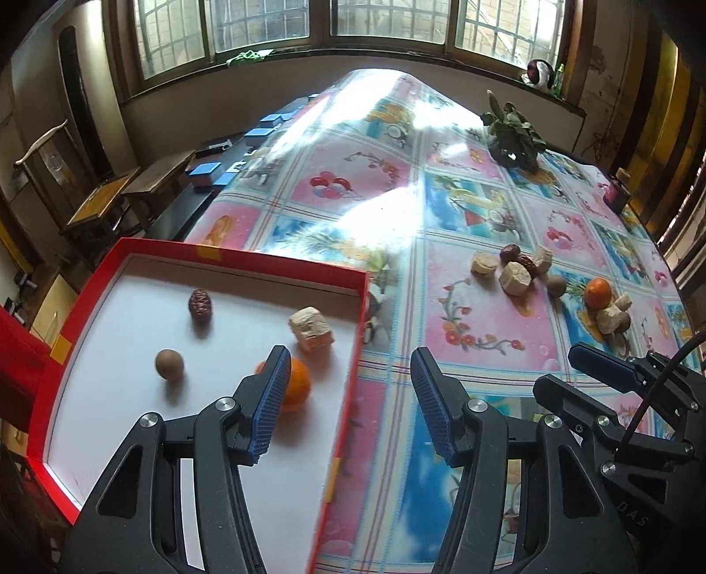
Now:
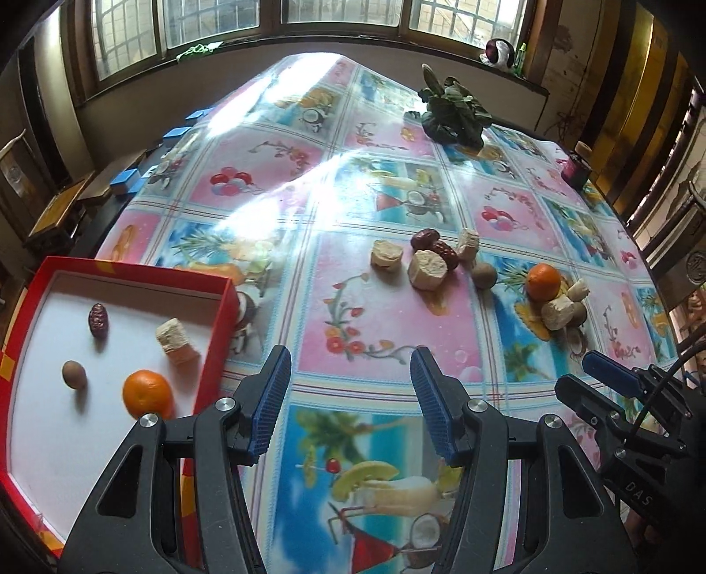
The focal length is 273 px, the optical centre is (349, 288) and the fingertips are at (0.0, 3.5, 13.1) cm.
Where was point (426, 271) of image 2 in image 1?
[518, 279]
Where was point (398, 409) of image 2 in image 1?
[504, 391]
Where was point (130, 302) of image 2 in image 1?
[236, 290]
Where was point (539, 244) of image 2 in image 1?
[591, 262]
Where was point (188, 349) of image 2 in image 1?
[328, 336]
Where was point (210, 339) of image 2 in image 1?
[356, 328]
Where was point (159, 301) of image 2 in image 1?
[275, 291]
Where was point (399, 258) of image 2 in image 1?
[495, 268]
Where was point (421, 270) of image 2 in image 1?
[514, 278]
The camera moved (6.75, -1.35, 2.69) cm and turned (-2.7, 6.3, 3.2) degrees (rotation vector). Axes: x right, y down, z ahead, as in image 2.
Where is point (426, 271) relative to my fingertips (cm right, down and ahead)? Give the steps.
Match in image 1: (518, 279)
Lens distortion: too large to triangulate
Estimated depth ≈ 19.6 cm
Right of the camera ≈ 5.7 cm
Down from the camera ≈ -1.2 cm
From the fingertips = (right, down, depth) − fingertips = (5.7, -1.2, 19.6) − (0.0, 3.5, 13.1) = (5.7, -4.7, 6.5) cm
Between the fingers? no
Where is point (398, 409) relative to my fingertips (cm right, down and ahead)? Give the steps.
Match in image 1: (504, 391)
Lens distortion: too large to triangulate
Estimated depth ≈ 15.5 cm
Right of the camera ≈ 3.0 cm
Down from the camera ≈ 7.4 cm
From the fingertips = (right, down, depth) − fingertips = (3.0, 7.4, 15.5) − (0.0, 3.5, 13.1) = (3.0, 3.9, 2.4) cm
Between the fingers? no
